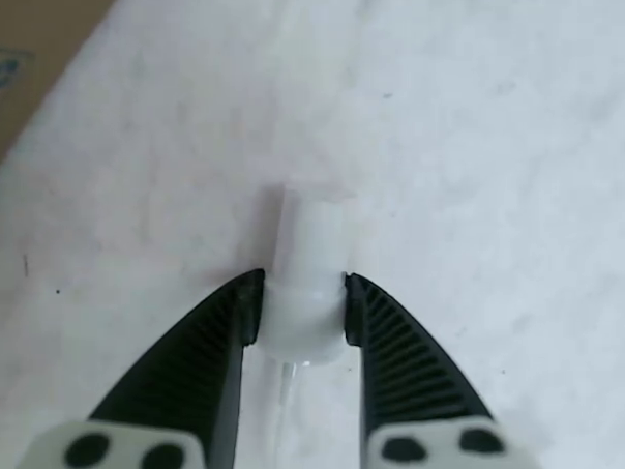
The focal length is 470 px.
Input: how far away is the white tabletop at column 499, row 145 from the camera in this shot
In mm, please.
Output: It's about 132 millimetres away.
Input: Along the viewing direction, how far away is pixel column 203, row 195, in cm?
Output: 13.4 centimetres or so.
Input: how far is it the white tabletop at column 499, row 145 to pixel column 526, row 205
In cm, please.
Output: Straight line: 2.0 centimetres.
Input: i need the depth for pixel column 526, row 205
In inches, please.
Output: Approximately 5.4 inches.
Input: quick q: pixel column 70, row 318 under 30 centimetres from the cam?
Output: Yes.
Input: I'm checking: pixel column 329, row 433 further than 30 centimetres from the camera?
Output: No.
